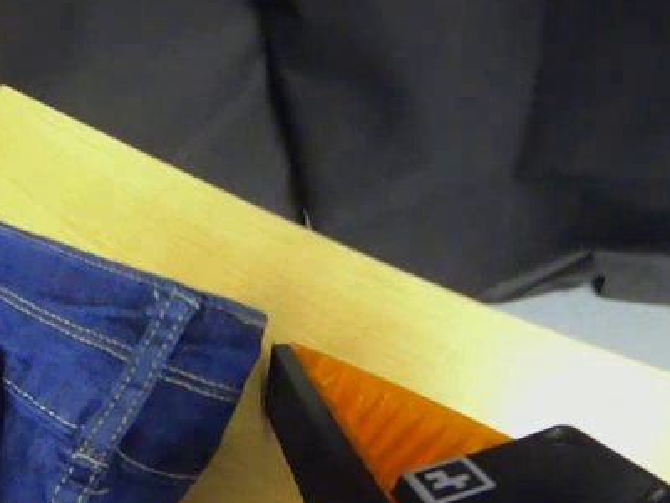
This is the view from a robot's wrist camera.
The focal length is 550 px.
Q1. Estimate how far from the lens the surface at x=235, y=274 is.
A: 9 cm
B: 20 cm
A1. B

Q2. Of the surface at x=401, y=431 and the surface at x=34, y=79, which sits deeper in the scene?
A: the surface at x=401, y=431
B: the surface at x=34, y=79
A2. B

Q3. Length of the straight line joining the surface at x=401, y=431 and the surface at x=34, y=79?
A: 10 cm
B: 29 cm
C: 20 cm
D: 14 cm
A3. B

